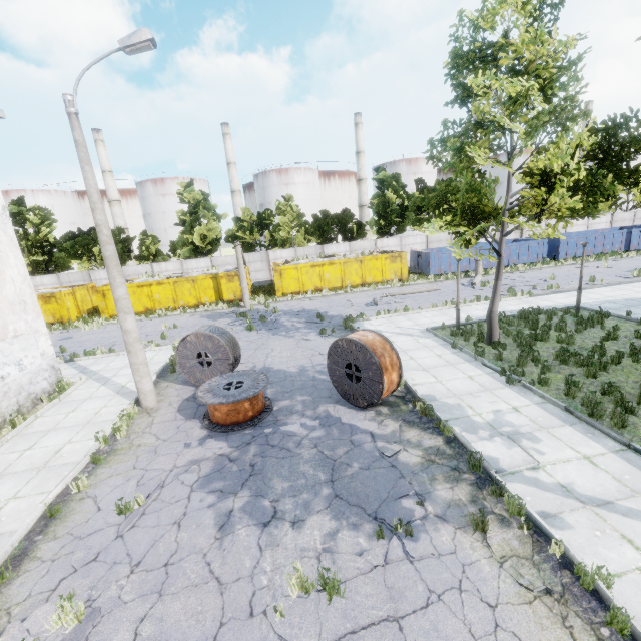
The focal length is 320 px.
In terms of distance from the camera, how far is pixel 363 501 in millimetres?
5988

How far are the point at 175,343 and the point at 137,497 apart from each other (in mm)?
11228

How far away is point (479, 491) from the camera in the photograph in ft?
19.5

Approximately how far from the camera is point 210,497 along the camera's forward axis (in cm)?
646

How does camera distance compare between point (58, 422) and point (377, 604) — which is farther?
point (58, 422)

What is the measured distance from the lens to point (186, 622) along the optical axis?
4.34m

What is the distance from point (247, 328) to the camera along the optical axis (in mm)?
18391

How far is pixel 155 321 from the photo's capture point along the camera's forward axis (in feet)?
76.9

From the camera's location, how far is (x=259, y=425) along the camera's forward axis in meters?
8.81

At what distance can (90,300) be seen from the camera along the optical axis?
2845 cm

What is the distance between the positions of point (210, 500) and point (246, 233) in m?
33.7

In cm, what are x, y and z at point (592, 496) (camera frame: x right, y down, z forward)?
(475, 307, 559)

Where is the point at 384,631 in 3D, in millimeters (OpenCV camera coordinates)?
(798, 3904, 4023)

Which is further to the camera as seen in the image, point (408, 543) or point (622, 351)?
point (622, 351)

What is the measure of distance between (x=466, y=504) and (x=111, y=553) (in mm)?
6199

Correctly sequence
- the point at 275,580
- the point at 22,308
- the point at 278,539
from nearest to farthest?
1. the point at 275,580
2. the point at 278,539
3. the point at 22,308

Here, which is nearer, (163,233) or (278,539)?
(278,539)

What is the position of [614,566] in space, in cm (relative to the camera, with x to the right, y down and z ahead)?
(411, 343, 448)

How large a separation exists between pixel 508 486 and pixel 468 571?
1.85 metres

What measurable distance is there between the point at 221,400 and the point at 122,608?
14.6 ft

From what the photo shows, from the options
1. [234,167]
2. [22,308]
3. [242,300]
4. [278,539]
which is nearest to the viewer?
[278,539]

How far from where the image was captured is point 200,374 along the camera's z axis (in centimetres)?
1145

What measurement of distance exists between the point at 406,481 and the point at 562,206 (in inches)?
390
